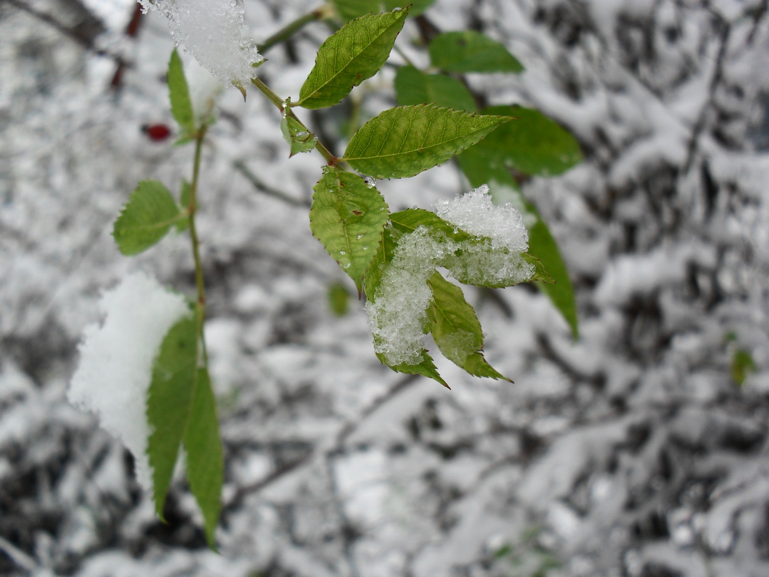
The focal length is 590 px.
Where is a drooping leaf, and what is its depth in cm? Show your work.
Pixel: (170, 402)
Endpoints: (157, 515), (182, 319)
Span in the image = √((182 - 157)² + (515 - 319)²) = 198 px
Actual span ≈ 3.9 cm
Distance = focal length × actual span / span in the image = 590 × 3.9 / 198 = 11.6 cm
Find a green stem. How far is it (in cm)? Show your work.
Pixel: (196, 246)
Endpoints: (198, 132), (203, 365)
Span in the image = √((203 - 198)² + (365 - 132)²) = 233 px
Actual span ≈ 4.8 cm
Distance = focal length × actual span / span in the image = 590 × 4.8 / 233 = 12.2 cm
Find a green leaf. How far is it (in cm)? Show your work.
Pixel: (183, 424)
Endpoints: (174, 325), (211, 544)
Span in the image = √((211 - 174)² + (544 - 325)²) = 222 px
Actual span ≈ 4.4 cm
Distance = focal length × actual span / span in the image = 590 × 4.4 / 222 = 11.7 cm
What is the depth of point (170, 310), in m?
0.125
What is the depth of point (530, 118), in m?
0.123
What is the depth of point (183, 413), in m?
0.117
